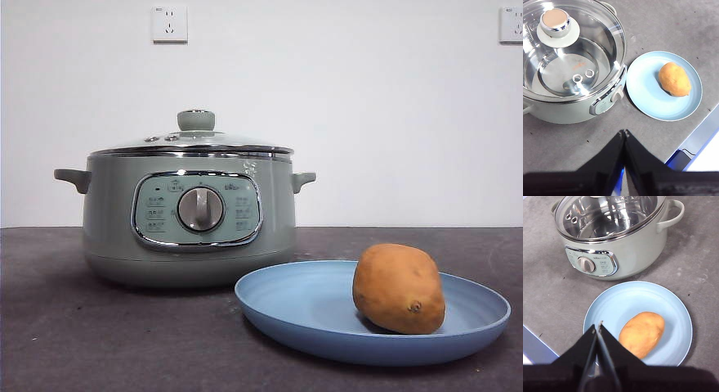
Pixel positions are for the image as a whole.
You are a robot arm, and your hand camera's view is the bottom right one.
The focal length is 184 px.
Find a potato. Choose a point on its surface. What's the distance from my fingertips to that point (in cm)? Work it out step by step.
Where the fingertips would meet: pixel (597, 328), depth ≈ 13.4 cm
Potato: pixel (642, 334), depth ≈ 29.7 cm
Forward = object depth - fingertip depth = 29.7 - 13.4 = 16.3 cm
Right of the fingertips ≈ 7.3 cm
Down from the fingertips ≈ 4.0 cm
Straight-line distance = sqrt(forward^2 + right^2 + down^2) = sqrt(16.3^2 + 7.3^2 + 4.0^2) = 18.3 cm
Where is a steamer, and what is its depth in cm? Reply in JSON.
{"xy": [626, 248], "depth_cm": 34.5}
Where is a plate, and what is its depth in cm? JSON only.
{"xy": [626, 302], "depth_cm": 39.8}
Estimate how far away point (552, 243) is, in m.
0.58
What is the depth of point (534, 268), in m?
0.54
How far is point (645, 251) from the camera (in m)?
0.37
